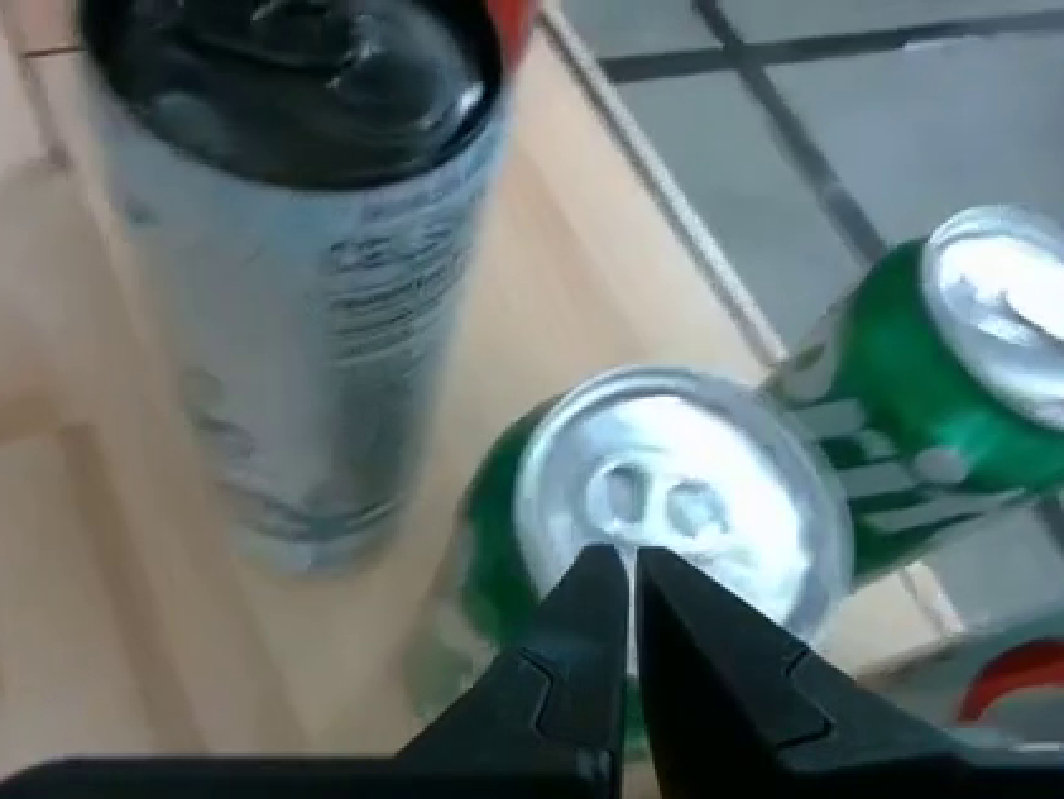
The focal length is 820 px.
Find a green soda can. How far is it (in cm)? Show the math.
Pixel: (969, 378)
Edge pixels: (901, 245), (1026, 502)
Size in the image = √((1026 - 901)² + (502 - 245)²) = 286 px
Real size ≈ 6.1 cm
Depth = focal length · real size / size in the image = 820 · 6.1 / 286 = 17.5 cm
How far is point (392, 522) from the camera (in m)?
0.222
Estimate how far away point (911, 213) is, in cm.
172.6
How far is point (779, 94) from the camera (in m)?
1.792
